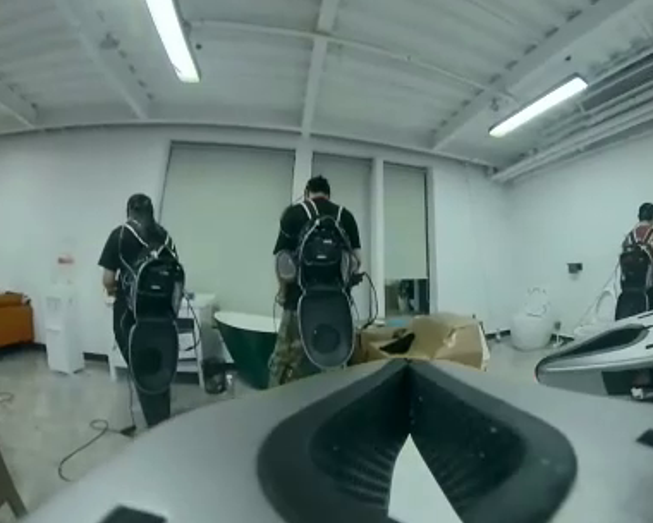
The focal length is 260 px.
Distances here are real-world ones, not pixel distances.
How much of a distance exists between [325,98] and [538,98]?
2.313m

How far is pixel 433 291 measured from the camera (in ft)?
11.602

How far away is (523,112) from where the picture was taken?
6.024 feet

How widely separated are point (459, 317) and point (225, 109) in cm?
351.9

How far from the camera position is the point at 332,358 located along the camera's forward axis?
5.070 feet

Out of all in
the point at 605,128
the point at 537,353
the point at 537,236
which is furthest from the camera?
the point at 537,236

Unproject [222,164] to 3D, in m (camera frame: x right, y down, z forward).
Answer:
(-1.385, -1.203, 3.284)

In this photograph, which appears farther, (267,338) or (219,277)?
(219,277)

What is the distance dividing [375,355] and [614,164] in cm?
368.7

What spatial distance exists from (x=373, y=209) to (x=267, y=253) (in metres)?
1.498

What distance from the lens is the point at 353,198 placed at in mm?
3520

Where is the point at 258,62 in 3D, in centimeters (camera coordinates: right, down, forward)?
(-76.5, -184.5, 215.0)

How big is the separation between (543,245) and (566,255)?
43.1cm

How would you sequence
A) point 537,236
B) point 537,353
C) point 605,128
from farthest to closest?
point 537,236, point 537,353, point 605,128

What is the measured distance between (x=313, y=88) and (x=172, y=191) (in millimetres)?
2183

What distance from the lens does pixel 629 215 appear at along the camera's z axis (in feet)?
5.490

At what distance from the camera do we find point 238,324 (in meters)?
2.685

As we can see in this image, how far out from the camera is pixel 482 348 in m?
1.957

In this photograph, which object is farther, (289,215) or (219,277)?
(219,277)

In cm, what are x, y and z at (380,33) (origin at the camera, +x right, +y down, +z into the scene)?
(32.1, -186.3, 164.0)

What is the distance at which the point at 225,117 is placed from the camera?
2931mm

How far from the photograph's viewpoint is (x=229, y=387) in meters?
2.259

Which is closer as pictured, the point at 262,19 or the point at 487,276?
the point at 262,19
